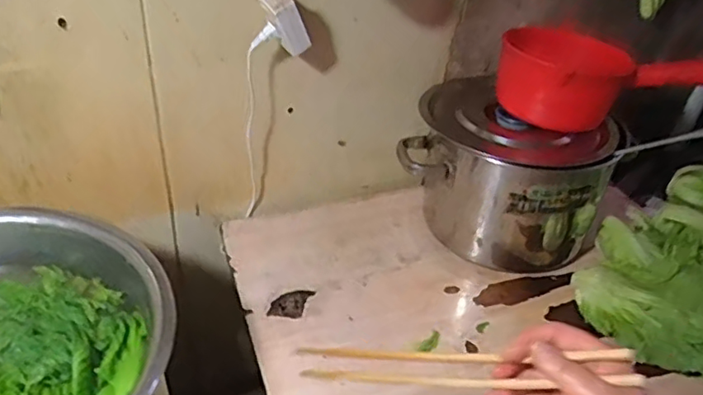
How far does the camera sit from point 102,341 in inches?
26.71

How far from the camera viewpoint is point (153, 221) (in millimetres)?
983

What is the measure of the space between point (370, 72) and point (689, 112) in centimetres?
74.3

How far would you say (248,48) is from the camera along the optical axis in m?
0.854

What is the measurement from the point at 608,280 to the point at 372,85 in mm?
484

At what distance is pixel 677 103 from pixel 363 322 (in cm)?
83.6

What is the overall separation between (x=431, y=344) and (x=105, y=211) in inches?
21.83

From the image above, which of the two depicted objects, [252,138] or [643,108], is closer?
[252,138]

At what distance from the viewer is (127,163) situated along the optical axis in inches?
36.58

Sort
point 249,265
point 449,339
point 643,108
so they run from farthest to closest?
point 643,108 > point 249,265 > point 449,339

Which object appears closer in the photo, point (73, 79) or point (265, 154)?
point (73, 79)

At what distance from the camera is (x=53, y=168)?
2.895 ft

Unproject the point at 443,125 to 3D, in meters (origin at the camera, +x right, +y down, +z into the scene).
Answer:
(0.139, -0.109, 0.891)

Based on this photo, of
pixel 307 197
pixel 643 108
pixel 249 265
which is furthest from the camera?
pixel 643 108

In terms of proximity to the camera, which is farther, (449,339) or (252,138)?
(252,138)

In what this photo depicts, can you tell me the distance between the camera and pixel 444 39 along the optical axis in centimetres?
99.8

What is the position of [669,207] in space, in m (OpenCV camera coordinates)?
(0.525, 0.016, 0.974)

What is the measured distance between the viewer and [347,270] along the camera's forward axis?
36.98 inches

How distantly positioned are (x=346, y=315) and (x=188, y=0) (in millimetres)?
500

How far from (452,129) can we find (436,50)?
0.190 meters

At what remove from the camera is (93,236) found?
72.8 centimetres

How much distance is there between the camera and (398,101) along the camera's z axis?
3.416 ft

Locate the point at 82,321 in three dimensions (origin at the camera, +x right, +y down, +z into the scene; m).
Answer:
(-0.321, 0.147, 0.695)
